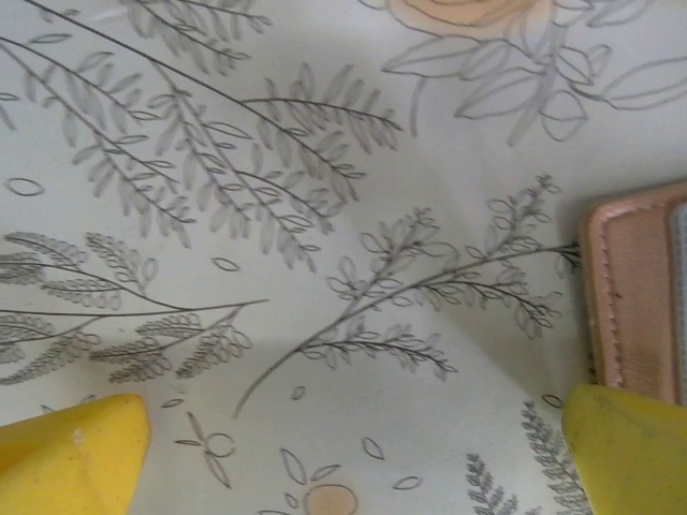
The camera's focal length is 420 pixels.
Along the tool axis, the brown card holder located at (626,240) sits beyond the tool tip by 0.012 meters.
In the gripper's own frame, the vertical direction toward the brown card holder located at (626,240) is up.
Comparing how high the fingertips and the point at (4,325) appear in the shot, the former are lower.
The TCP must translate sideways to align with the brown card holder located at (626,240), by 0.058 meters right.
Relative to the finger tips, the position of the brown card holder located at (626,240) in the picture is higher.
